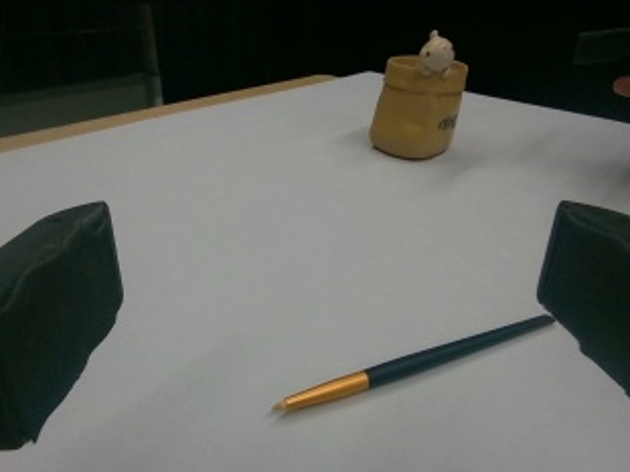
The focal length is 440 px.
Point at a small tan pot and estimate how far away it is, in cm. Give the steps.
Pixel: (412, 128)
Edges: (378, 96), (457, 116)
Size in pixels = sqrt((457 - 378)^2 + (116 - 96)^2) = 81 px
Physical size ≈ 7.3 cm
Distance = focal length * physical size / size in pixels = 440 * 7.3 / 81 = 39.7 cm
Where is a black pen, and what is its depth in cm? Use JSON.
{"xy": [398, 369], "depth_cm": 18.4}
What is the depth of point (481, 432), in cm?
16.7
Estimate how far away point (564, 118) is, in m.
0.56
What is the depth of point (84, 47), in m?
1.55
